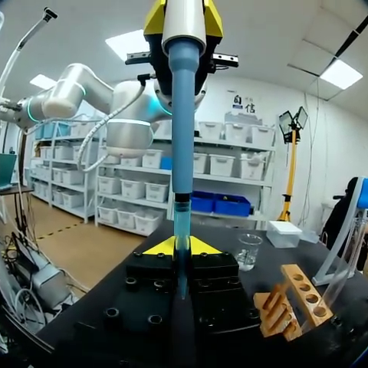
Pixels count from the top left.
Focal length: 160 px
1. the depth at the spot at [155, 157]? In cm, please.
197.6cm
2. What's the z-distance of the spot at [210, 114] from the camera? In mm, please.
2271mm
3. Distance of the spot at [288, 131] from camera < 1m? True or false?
false
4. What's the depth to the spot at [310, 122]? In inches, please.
75.9in
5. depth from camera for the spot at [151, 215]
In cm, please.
208.2cm
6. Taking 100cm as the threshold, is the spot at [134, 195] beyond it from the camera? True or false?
true
